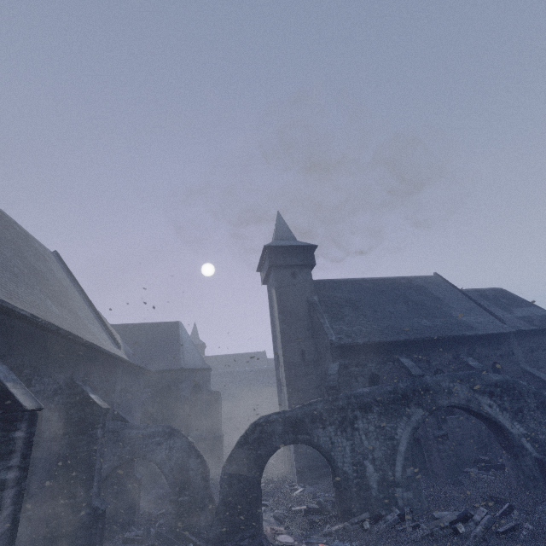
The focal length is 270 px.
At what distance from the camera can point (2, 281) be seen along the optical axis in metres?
7.20

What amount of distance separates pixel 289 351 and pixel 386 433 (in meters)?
8.10

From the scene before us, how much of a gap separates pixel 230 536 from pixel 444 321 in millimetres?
17623

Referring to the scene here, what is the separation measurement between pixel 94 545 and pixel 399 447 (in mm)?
10725

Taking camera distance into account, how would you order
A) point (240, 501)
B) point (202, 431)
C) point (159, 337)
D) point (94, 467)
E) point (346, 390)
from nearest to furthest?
point (94, 467) → point (240, 501) → point (346, 390) → point (202, 431) → point (159, 337)

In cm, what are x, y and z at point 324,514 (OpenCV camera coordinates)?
(201, 939, 1063)

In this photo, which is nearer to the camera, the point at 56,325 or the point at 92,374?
the point at 56,325

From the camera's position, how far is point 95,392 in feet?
36.8

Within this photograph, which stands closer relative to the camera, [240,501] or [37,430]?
[37,430]

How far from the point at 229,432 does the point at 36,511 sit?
28.7m

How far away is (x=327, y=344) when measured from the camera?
16797mm

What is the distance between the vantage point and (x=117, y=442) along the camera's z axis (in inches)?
442

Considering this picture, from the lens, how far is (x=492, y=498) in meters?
10.1

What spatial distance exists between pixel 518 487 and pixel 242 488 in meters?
11.2

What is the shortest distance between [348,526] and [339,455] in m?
2.06

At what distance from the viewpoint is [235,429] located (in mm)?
33344

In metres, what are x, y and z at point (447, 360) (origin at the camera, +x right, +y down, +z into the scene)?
(11.03, 5.53, 17.27)

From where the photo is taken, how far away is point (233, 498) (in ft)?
32.3

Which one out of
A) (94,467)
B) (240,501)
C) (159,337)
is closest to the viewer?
(94,467)

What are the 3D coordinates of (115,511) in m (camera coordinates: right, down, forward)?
(-6.57, 9.95, 11.39)

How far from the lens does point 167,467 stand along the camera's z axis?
10953mm

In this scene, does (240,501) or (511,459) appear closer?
(240,501)

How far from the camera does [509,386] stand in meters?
12.3
